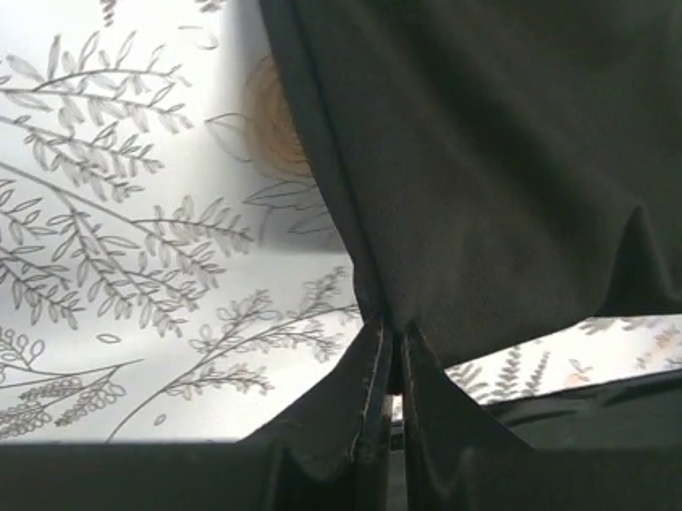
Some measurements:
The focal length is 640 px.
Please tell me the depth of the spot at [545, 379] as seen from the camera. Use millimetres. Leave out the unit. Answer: 279
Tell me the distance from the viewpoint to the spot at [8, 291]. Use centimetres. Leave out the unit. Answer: 16.3
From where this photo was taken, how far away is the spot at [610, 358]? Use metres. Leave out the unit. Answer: 0.296
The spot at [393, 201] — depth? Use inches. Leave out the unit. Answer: 6.5
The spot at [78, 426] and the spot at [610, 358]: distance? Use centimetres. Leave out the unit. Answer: 23.2
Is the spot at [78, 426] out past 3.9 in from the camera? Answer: yes
